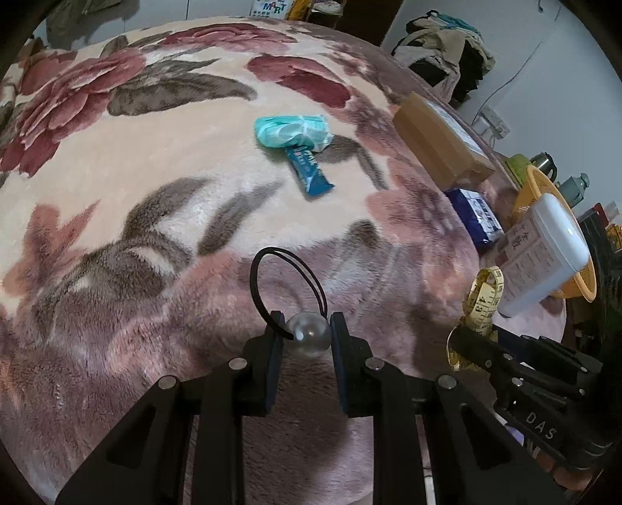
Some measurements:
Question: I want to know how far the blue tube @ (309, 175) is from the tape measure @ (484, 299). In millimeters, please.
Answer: 183 mm.

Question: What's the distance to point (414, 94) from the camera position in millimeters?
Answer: 302 mm.

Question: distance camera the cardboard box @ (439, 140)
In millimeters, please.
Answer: 286 mm.

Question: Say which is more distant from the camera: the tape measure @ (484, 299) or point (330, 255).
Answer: Point (330, 255).

